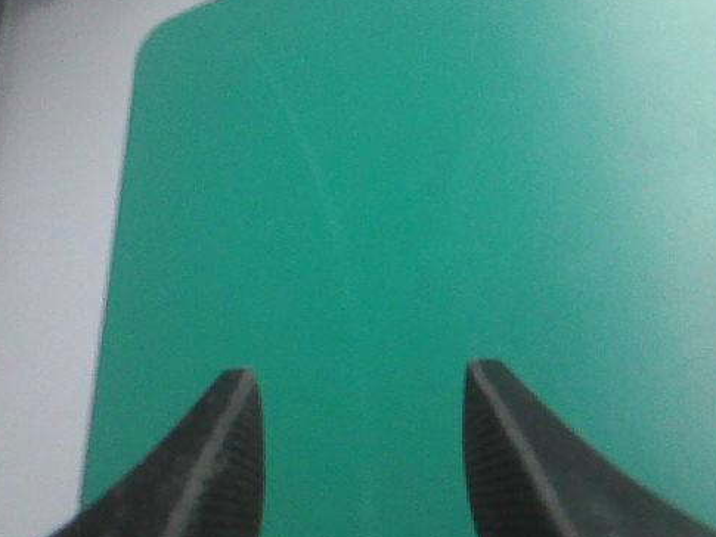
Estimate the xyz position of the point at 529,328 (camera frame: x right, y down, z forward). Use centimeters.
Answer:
(8.2, 2.9, 35.3)

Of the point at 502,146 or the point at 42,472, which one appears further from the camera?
the point at 42,472

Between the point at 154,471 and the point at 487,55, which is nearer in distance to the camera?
the point at 154,471

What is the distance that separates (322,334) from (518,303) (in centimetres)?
10.9

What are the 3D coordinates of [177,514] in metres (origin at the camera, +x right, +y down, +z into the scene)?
(-0.019, 0.026, 0.078)

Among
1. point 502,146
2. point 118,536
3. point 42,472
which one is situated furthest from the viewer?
point 42,472

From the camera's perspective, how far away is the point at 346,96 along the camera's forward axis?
1.487 feet

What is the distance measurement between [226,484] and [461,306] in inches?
11.22

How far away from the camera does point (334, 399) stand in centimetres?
38.7

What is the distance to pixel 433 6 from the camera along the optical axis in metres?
0.45

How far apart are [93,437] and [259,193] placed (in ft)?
0.58

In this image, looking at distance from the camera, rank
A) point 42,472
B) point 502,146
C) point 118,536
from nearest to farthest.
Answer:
point 118,536 → point 502,146 → point 42,472

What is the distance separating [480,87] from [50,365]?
58.35 inches

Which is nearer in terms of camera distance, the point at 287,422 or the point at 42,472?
the point at 287,422

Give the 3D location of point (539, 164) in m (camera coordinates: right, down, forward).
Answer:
(0.095, -0.054, 0.379)

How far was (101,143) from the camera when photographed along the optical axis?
1819 millimetres

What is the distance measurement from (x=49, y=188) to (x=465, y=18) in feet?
5.47

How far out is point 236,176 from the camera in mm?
471

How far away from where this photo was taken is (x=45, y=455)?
5.147 ft

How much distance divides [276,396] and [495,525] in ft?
1.01

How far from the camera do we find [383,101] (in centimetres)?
43.9

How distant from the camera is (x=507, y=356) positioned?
0.35m

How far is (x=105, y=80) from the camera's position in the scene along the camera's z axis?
191.2cm
